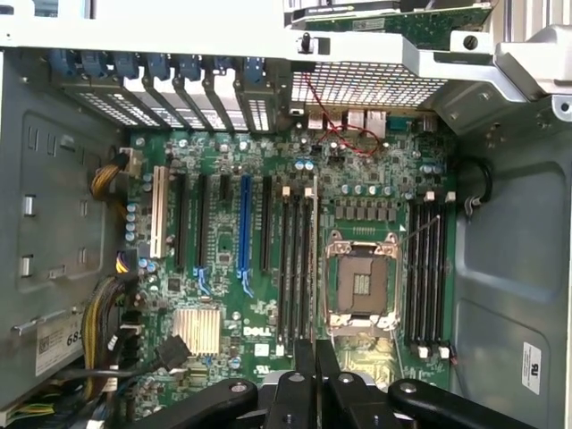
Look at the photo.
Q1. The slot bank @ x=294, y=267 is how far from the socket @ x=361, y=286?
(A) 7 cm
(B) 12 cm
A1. A

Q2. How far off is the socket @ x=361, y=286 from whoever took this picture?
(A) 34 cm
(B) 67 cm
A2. A

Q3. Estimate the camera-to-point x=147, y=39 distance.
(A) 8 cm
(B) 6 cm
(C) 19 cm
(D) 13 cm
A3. C

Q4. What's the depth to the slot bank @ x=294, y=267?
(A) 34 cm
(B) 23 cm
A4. A

